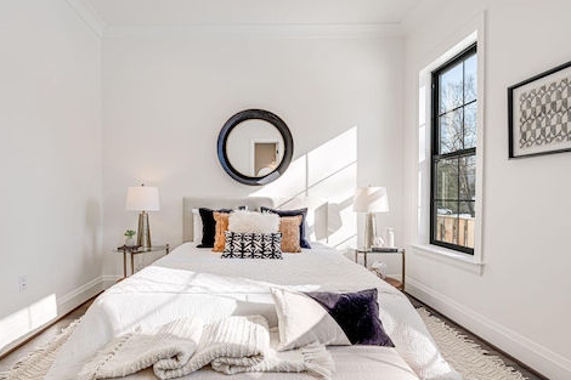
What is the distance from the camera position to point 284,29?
4180 millimetres

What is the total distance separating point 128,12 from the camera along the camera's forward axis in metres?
3.78

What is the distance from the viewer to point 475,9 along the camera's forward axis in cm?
311

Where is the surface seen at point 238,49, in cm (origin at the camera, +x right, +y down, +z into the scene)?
(-54, -157, 418)

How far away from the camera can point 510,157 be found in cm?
268

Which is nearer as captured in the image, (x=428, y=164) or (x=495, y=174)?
(x=495, y=174)

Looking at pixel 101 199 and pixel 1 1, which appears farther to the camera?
pixel 101 199

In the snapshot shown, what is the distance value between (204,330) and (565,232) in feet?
6.76

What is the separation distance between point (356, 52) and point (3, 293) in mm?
4024

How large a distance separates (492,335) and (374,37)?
3187 mm

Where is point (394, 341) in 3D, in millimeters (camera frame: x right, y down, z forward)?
(502, 713, 1769)

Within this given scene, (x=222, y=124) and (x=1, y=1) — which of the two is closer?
(x=1, y=1)

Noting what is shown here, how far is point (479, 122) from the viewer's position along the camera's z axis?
119 inches

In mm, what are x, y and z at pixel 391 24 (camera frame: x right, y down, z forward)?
(1146, -1809, 4281)

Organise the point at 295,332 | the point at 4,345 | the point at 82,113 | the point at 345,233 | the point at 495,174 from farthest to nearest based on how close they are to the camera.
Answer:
the point at 345,233, the point at 82,113, the point at 495,174, the point at 4,345, the point at 295,332

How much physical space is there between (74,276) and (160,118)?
190 centimetres

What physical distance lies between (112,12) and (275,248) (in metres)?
2.98

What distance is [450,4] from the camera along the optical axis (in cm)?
348

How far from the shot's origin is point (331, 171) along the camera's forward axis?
424cm

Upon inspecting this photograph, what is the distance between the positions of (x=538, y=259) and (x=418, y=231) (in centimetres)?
161

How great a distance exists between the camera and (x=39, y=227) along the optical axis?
281cm

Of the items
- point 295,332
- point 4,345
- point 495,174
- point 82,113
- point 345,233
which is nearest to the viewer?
point 295,332

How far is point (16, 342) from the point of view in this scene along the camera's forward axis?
8.10 ft
